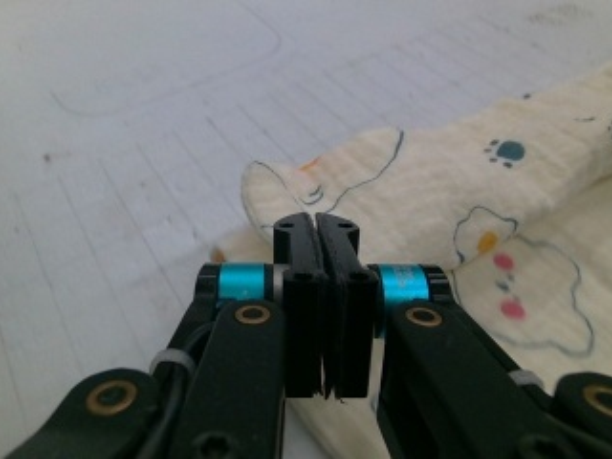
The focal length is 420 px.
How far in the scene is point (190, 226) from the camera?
0.172 m

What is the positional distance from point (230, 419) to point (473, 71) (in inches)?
10.64

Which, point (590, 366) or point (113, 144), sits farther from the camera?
point (113, 144)

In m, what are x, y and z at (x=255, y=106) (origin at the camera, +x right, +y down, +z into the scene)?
(-0.028, -0.067, 0.225)

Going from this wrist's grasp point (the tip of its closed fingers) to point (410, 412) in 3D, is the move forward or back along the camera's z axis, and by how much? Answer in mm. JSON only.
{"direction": "back", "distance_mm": 45}

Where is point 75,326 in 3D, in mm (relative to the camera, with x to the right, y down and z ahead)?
(-82, 35, 142)

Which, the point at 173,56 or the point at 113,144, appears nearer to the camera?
the point at 113,144

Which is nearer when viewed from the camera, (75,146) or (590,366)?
(590,366)

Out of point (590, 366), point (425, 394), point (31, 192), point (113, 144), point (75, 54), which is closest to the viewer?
point (425, 394)

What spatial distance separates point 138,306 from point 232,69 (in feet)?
0.517

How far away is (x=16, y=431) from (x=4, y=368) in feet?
0.073

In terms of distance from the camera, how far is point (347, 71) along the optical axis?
0.252 metres

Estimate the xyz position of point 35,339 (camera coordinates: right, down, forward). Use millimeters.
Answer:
(-95, 39, 137)

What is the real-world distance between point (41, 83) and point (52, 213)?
10.3 cm

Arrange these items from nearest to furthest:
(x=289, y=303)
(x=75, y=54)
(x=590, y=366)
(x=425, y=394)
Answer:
(x=425, y=394), (x=289, y=303), (x=590, y=366), (x=75, y=54)

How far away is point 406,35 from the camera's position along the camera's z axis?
0.936 feet

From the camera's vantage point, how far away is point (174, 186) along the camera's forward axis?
0.608 feet

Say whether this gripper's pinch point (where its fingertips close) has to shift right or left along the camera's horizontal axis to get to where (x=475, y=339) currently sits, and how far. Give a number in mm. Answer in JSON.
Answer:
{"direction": "right", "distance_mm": 26}

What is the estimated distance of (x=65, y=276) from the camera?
0.153 m

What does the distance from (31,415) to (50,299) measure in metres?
0.041

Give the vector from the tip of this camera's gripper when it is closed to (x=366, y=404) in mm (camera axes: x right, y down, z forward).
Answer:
(19, 48, 19)

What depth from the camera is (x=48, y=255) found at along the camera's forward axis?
0.518 ft

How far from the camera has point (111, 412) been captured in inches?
2.01

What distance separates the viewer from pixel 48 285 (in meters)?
0.150

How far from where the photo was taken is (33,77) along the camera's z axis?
22.7cm

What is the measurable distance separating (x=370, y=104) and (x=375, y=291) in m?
0.176

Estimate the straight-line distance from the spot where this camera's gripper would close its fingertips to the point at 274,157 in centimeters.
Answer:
9.9
